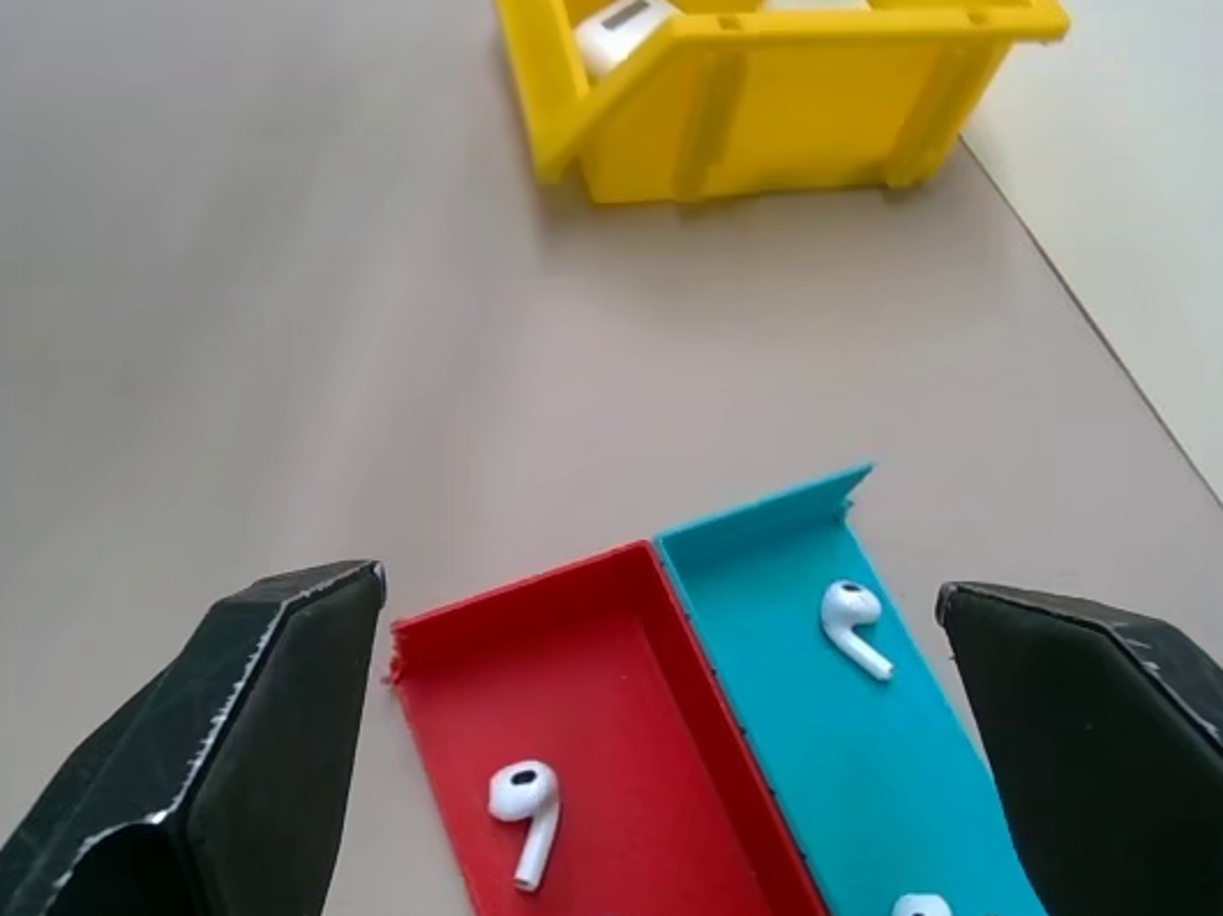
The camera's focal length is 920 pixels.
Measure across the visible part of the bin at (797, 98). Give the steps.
Physical size ~ 16.9 cm
Edge pixels: (518, 98), (979, 98)
Apparent size = 979 - 518 = 461 px
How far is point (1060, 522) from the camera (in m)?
0.307
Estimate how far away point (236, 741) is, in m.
0.064
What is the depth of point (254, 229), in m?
0.319
